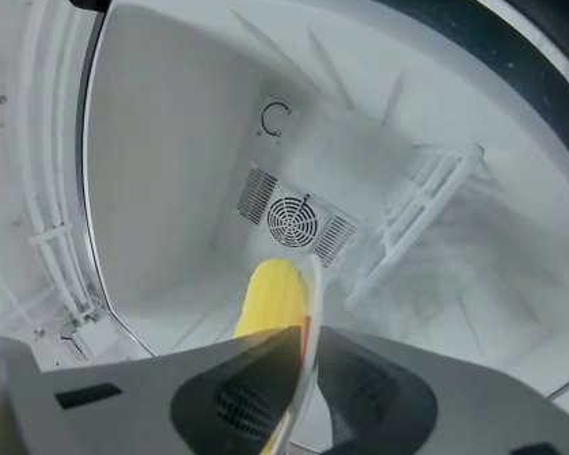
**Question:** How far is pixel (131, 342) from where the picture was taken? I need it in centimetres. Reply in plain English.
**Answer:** Seen from the camera, pixel (131, 342) lies at a depth of 25.7 centimetres.

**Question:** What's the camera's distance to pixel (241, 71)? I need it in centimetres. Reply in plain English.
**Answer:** From where the picture was taken, pixel (241, 71) is about 20.3 centimetres away.

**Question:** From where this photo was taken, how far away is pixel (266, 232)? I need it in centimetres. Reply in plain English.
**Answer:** Measured from the camera, pixel (266, 232) is 34.1 centimetres away.

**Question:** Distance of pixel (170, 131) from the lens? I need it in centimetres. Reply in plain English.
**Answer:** Pixel (170, 131) lies at roughly 18.9 centimetres from the camera.

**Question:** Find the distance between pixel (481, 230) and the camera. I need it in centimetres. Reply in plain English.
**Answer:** The depth at pixel (481, 230) is 20.2 centimetres.

